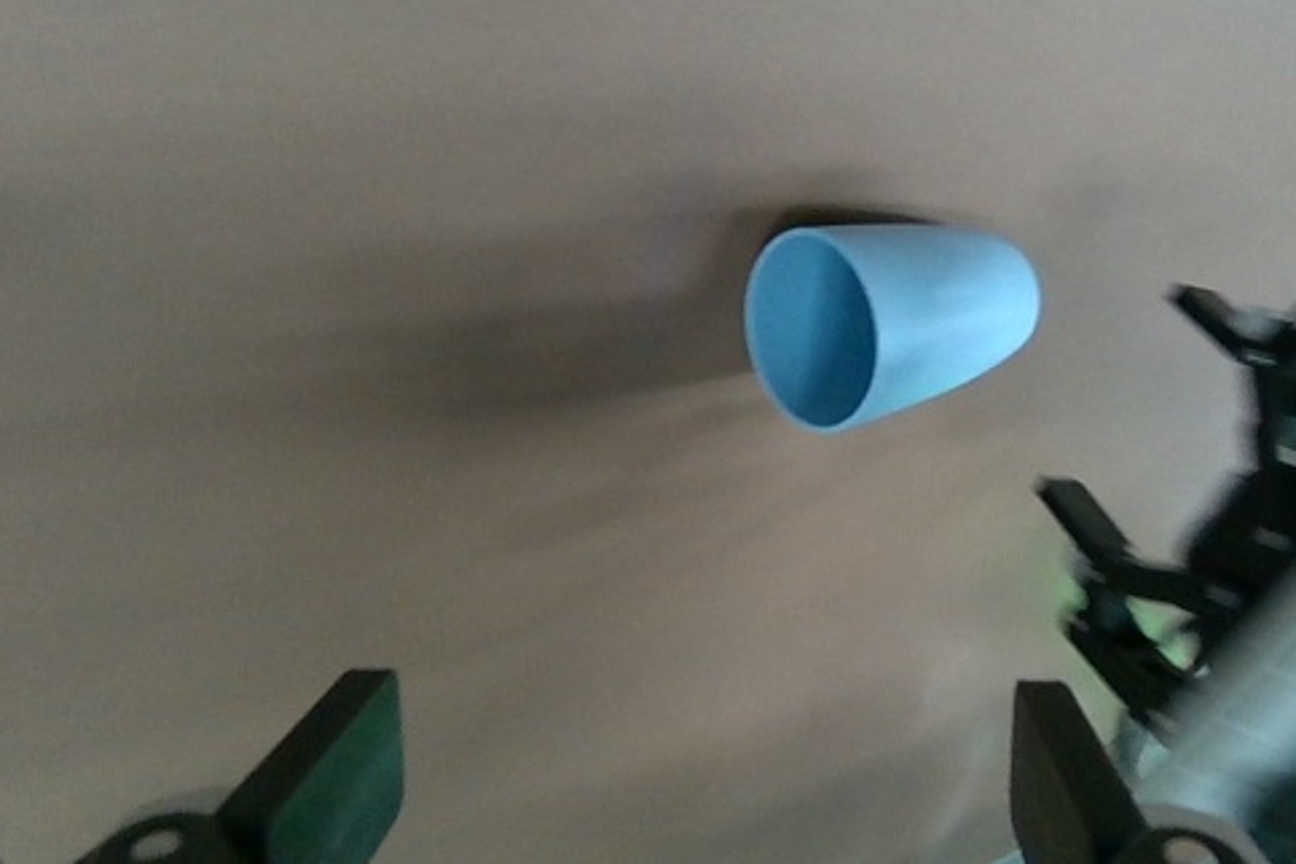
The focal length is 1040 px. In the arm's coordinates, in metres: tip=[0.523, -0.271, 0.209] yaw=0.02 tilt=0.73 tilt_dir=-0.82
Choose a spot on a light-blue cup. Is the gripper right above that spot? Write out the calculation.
Light-blue cup: at (935, 326)
Going straight down, the gripper lands at: (373, 207)
Offset right in the picture: about 0.175 m
Offset up in the picture: about -0.072 m
Picture right, in the arm's axes = (cos(yaw), sin(yaw)) = (cos(0.02), sin(0.02)) = (1.000, 0.020)
Picture up, in the arm's axes = (-sin(yaw), cos(yaw)) = (-0.020, 1.000)
Move = offset right * picture right + offset up * picture up = 0.175 * (1.000, 0.020) + (-0.072) * (-0.020, 1.000) = (0.176, -0.068) m
Target = tip + move = (0.523, -0.271) + (0.176, -0.068) = (0.699, -0.339) m
Distance to move = sqrt(0.176^2 + (-0.068)^2) = 0.189 m
Lined up (within 0.02 m)? 0.189 >= 0.02, so no
